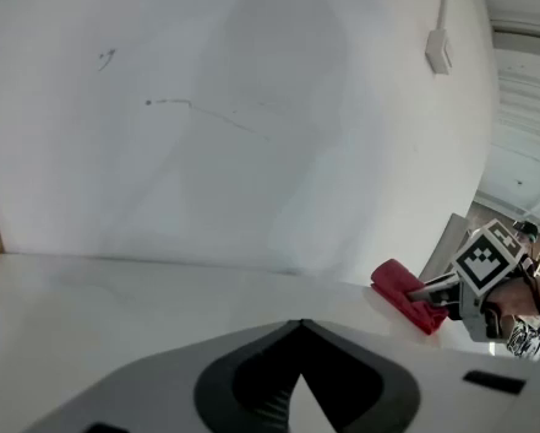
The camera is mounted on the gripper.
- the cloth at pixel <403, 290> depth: 11 inches
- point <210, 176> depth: 8 inches
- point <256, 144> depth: 8 inches
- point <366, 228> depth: 15 inches
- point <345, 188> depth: 12 inches
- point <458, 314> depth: 7 inches
